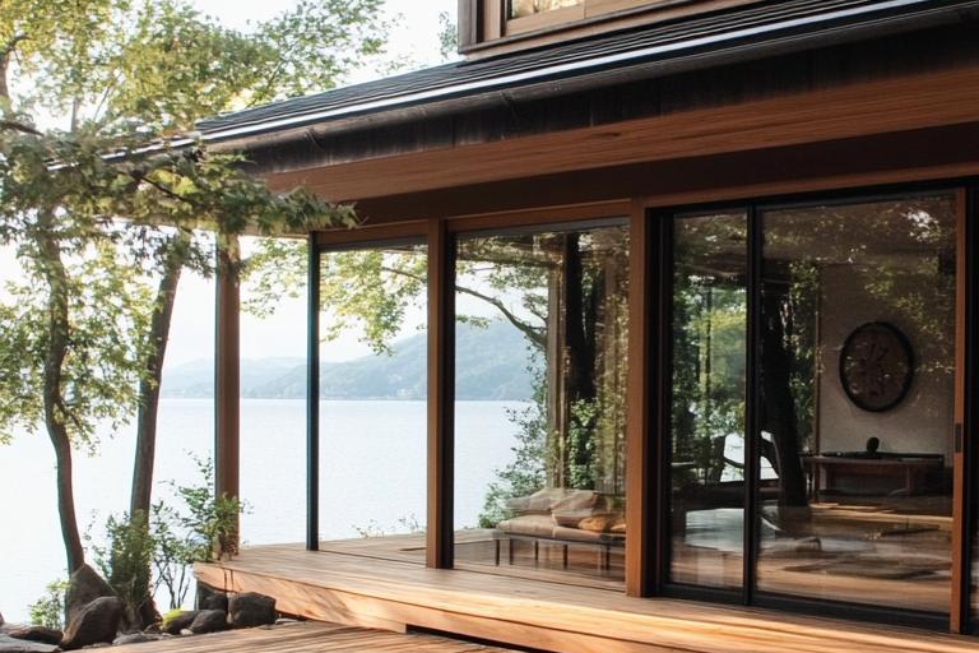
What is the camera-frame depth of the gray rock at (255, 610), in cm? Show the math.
Edge pixels: (226, 614), (278, 614)
True size parallel to the image plane ≈ 31.8 cm
Apparent size = 278 - 226 = 52 px
Focal length ≈ 1390 px
Depth = focal length * true size / apparent size = 1390 * 31.8 / 52 = 850.0 cm
